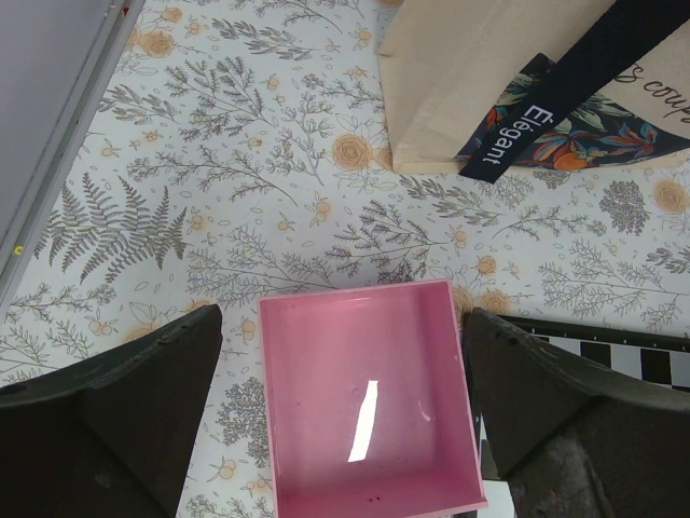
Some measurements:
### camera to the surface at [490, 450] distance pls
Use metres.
Its depth is about 0.363m.

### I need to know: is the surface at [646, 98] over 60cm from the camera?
no

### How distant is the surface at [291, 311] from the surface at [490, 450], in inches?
8.3in or so.

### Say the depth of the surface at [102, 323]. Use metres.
Around 0.356m.

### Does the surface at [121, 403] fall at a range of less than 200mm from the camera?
yes

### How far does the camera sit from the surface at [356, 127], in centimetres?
About 42.8cm.

